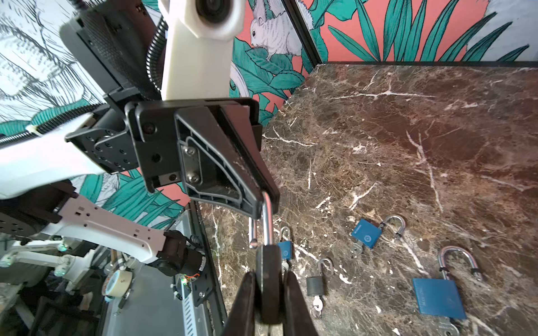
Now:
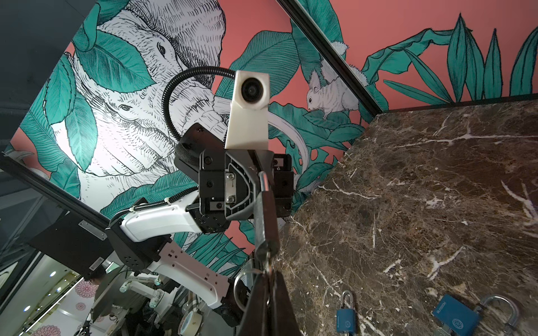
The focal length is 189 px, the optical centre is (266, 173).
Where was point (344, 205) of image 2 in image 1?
[284, 153]
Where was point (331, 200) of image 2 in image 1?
[271, 148]
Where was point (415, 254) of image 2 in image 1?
[341, 191]
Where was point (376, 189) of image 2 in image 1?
[313, 138]
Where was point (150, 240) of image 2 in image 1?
[36, 196]
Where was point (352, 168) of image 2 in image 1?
[292, 117]
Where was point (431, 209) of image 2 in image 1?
[356, 154]
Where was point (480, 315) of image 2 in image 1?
[381, 230]
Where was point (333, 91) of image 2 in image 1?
[278, 28]
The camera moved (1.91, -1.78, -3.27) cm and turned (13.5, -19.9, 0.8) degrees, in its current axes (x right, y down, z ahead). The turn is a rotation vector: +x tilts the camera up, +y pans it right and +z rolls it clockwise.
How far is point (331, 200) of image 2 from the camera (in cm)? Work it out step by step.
In image 1: (271, 148)
Lens distortion: small
Without the rotation = (271, 148) rotated by (-13.5, 19.9, -0.8) degrees = (340, 192)
Parallax in x = 340 - 331 = 9 px, too small to triangulate
Depth by eye ≈ 63.4 cm
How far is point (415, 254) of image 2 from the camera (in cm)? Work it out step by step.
In image 1: (341, 191)
Lens distortion: small, but non-square pixels can throw off triangulation
Depth by eye ≈ 34.3 cm
